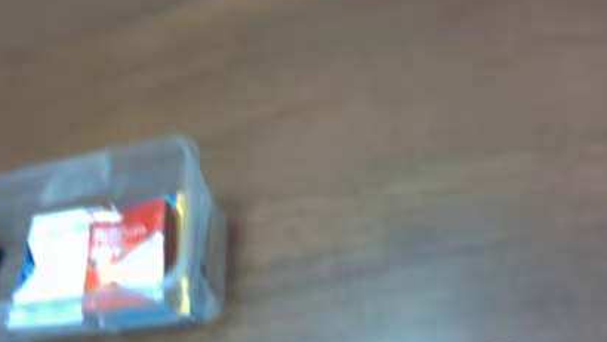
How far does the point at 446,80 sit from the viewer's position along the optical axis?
49.1 cm

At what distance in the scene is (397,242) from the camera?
1.319 feet

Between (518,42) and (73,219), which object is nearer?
(73,219)

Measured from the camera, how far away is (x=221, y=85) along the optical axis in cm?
56.4

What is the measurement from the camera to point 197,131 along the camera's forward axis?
0.529 meters

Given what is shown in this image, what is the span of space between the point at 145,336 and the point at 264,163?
19.8cm

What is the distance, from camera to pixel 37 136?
590 mm

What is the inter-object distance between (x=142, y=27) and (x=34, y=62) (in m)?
0.183

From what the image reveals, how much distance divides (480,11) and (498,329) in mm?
338

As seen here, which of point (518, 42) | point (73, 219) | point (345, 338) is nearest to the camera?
point (345, 338)

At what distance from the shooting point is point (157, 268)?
35.9cm

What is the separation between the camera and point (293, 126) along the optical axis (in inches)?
19.72

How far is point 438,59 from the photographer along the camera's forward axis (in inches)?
20.04

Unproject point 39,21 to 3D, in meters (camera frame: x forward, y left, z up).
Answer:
(0.683, 0.394, 0.224)

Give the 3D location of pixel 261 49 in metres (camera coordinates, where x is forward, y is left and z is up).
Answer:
(0.585, 0.053, 0.146)

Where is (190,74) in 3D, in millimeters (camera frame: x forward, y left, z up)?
(589, 141, 119)

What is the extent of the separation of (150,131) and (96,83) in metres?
0.147

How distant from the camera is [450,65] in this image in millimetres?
501

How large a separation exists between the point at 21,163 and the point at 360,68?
428 millimetres

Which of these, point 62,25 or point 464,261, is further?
point 62,25

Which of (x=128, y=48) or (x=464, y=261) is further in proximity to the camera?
(x=128, y=48)

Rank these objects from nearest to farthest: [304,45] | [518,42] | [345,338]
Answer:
1. [345,338]
2. [518,42]
3. [304,45]

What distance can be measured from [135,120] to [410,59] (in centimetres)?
31.8
